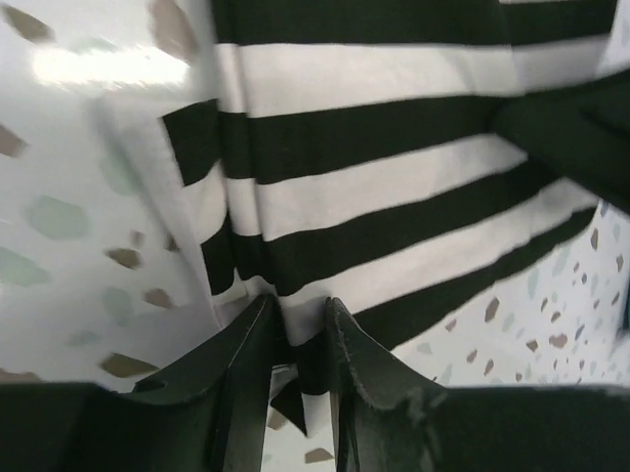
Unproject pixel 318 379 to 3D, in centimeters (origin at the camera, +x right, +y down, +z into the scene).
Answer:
(0.1, 5.8, 16.1)

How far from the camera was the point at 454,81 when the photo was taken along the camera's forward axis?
163mm

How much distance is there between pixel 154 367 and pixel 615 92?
0.191 meters

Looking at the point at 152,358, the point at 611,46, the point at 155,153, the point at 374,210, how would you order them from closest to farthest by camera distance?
the point at 155,153 → the point at 152,358 → the point at 374,210 → the point at 611,46

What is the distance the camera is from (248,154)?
0.420ft

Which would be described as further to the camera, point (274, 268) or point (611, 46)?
point (611, 46)

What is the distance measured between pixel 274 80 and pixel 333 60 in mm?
24

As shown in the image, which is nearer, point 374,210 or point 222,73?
point 222,73

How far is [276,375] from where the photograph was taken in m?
0.159

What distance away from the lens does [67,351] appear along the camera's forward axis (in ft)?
0.397

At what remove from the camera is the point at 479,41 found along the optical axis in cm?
16.3

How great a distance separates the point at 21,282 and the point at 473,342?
22.6 cm

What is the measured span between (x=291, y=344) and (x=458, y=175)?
0.339 ft

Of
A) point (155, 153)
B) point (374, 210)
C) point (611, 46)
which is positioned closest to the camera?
point (155, 153)

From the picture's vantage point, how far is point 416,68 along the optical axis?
0.152 m

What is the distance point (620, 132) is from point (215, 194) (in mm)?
144

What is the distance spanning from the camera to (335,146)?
0.143 meters

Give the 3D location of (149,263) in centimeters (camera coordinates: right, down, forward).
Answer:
(-5.3, 0.9, 12.8)

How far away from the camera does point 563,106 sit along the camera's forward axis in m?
0.154

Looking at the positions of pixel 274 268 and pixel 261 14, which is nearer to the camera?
pixel 261 14

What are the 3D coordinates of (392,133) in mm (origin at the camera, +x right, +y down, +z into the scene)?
(30, -40, 154)

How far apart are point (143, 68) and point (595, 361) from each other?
1.384ft

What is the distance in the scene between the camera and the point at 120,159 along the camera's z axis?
11.7 cm
